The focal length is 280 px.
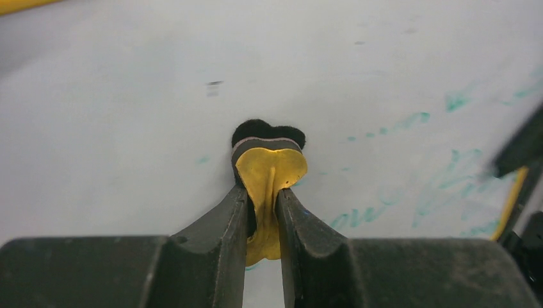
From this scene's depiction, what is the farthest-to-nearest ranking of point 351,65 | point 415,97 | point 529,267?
point 529,267 > point 415,97 > point 351,65

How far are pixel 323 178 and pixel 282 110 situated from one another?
2.04 inches

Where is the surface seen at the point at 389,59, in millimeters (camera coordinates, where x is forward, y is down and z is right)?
(144, -51, 64)

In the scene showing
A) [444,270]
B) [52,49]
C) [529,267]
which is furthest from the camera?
[529,267]

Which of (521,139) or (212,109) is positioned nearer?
(212,109)

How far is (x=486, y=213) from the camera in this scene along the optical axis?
233 millimetres

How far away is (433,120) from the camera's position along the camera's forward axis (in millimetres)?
170

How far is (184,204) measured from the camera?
141 mm

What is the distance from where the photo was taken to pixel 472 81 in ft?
0.544

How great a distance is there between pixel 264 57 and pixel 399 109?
8.7cm

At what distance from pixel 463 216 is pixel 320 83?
0.184 meters

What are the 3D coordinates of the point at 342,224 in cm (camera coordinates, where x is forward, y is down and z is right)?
(18.8, 4.6, 5.2)

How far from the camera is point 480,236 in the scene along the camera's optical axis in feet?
0.813

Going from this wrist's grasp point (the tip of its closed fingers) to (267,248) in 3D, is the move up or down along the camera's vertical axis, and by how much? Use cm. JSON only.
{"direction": "down", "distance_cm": 2.6}

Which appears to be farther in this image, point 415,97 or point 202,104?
point 415,97

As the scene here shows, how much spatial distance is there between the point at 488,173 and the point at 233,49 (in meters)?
0.214

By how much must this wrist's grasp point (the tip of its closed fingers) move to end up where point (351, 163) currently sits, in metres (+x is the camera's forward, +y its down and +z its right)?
(0.016, -0.013, 0.053)

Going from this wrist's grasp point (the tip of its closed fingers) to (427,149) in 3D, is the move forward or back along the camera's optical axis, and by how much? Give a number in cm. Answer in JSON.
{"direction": "forward", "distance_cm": 3.0}

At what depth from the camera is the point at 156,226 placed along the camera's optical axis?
141 millimetres

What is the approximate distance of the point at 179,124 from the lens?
4.88 inches

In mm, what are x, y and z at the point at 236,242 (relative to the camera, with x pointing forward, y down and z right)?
(73, 23, -8)

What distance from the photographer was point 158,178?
131mm

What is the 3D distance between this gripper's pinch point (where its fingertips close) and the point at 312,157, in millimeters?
33

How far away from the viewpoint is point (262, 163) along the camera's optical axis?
0.123 meters

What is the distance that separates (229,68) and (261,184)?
53mm
